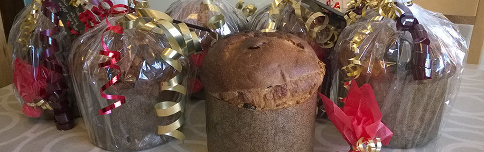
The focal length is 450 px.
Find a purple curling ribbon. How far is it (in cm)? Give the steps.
Position in the image: (418, 44)
Edge pixels: (405, 5), (427, 79)
Size in the image = √((427 - 405)² + (79 - 5)²) = 77 px
True size ≈ 11.9 cm
Distance = focal length · true size / size in the image = 450 · 11.9 / 77 = 69.5 cm
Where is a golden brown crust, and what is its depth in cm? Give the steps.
Position in the image: (262, 70)
Edge pixels: (202, 68), (324, 71)
Size in the image = √((324 - 202)² + (71 - 68)²) = 122 px
True size ≈ 17.9 cm
Distance = focal length · true size / size in the image = 450 · 17.9 / 122 = 66.0 cm
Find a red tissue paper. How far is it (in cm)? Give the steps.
Position in the image: (358, 116)
Edge pixels: (319, 93), (389, 141)
Size in the image = √((389 - 319)² + (141 - 93)²) = 85 px
True size ≈ 13.4 cm
Distance = focal length · true size / size in the image = 450 · 13.4 / 85 = 70.9 cm
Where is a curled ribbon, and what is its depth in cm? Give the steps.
Position in the image: (112, 66)
Edge pixels: (109, 113), (113, 6)
Size in the image = √((113 - 109)² + (113 - 6)²) = 107 px
True size ≈ 16.8 cm
Distance = focal length · true size / size in the image = 450 · 16.8 / 107 = 70.7 cm
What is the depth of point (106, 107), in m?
0.732
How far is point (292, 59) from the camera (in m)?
0.653
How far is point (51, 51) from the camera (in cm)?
80.8
